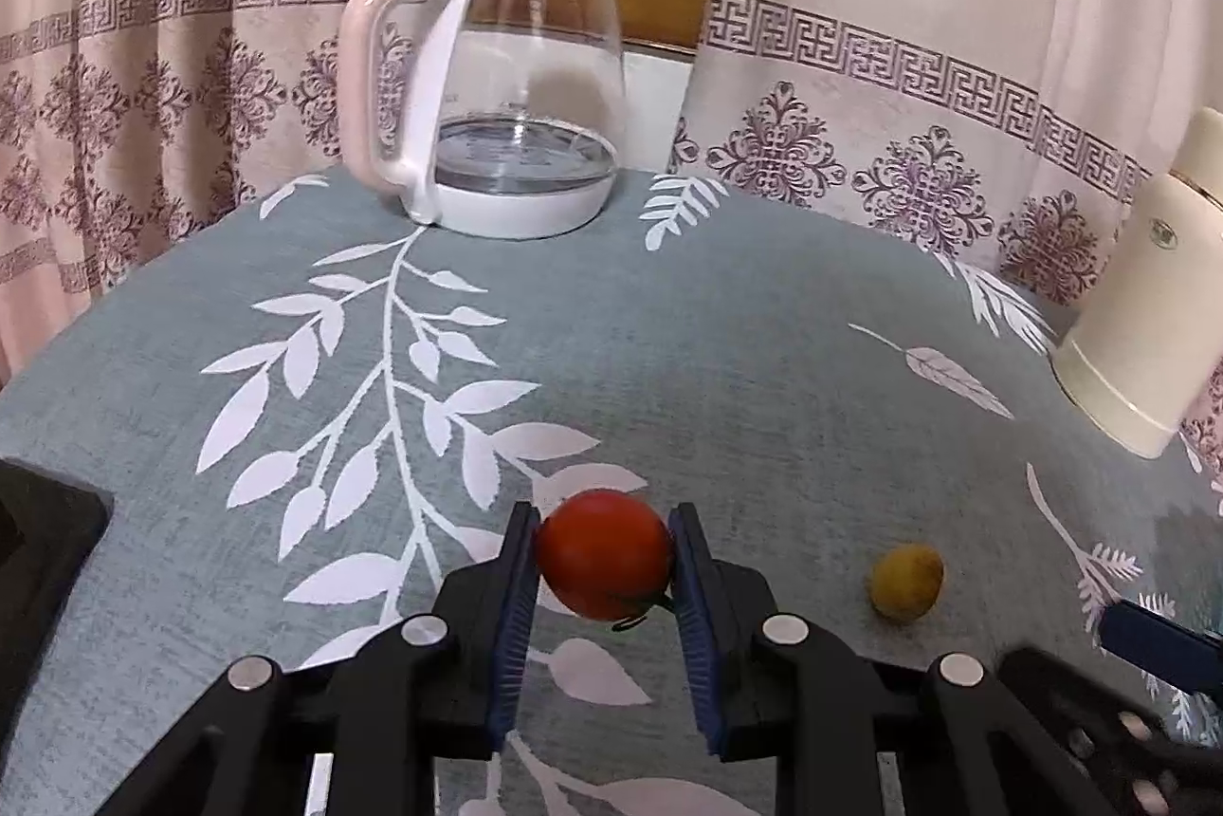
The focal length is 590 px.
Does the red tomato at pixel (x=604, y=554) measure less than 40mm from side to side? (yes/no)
Yes.
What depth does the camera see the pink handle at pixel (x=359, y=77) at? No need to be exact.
252mm.
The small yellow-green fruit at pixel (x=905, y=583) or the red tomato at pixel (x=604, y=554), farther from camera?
The small yellow-green fruit.
